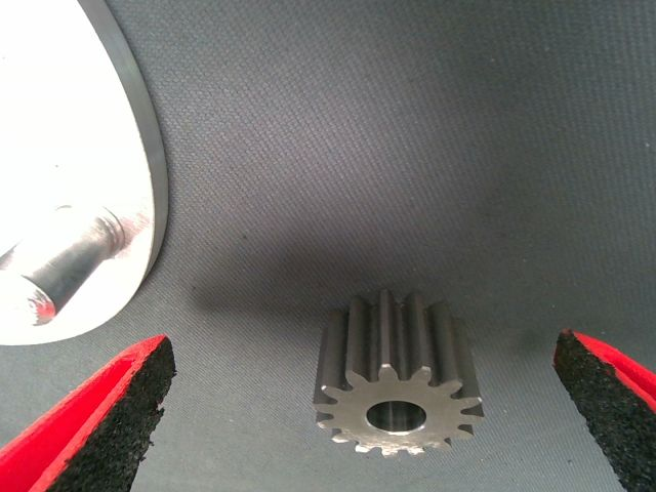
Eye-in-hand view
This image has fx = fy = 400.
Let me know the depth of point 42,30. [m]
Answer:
0.064 m.
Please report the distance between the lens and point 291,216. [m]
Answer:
0.092 m.
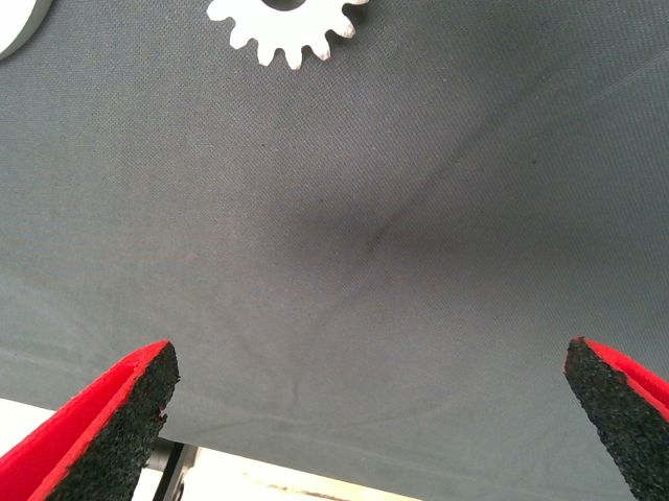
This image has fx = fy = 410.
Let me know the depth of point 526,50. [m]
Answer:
0.114 m.
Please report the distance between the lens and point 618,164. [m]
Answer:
0.136 m.
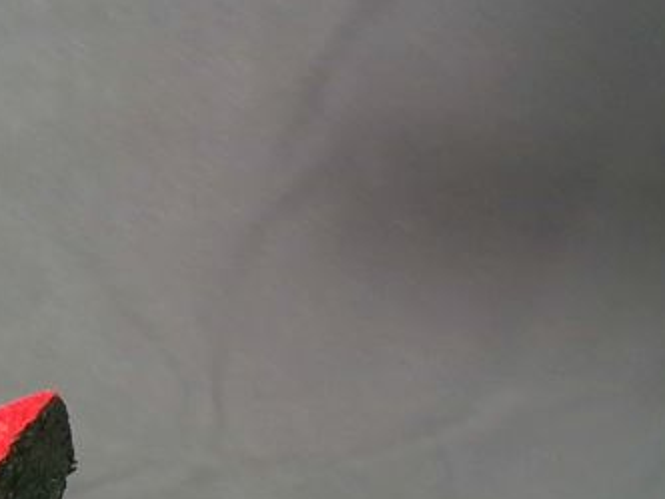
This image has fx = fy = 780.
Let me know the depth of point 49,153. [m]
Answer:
0.188 m.
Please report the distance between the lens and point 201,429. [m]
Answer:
0.243 m.
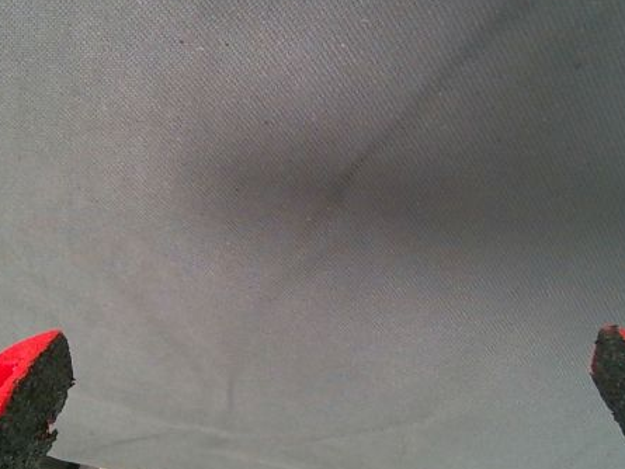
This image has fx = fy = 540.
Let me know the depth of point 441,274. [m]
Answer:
0.169 m.
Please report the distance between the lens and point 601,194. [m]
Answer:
0.150 m.
